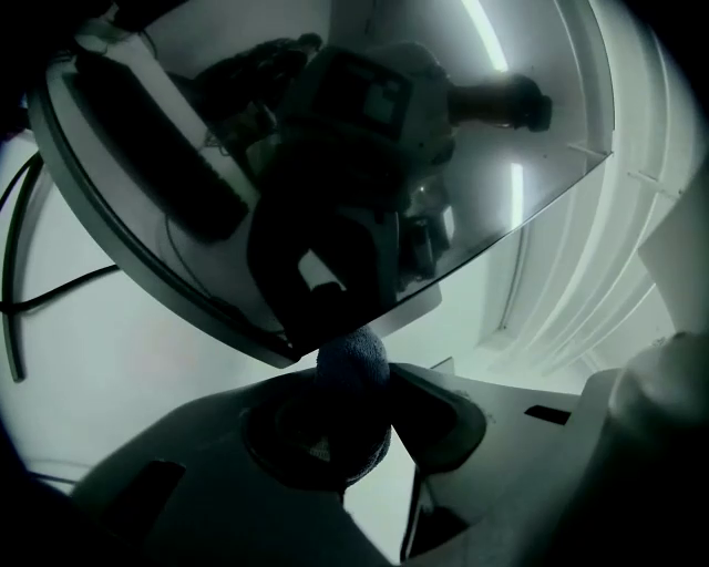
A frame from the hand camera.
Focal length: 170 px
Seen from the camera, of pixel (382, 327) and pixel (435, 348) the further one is pixel (435, 348).
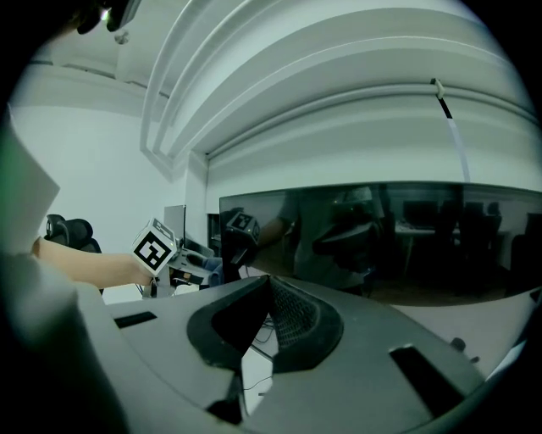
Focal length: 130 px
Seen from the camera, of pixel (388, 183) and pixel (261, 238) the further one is pixel (261, 238).
